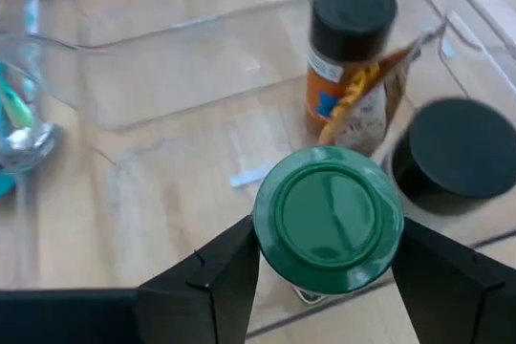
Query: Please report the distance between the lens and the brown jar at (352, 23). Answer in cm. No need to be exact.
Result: 15cm.
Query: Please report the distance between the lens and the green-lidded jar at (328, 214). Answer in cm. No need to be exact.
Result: 8cm.
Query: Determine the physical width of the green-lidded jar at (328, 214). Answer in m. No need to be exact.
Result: I'd put it at 0.04m.
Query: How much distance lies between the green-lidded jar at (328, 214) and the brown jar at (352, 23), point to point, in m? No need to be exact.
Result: It's about 0.11m.
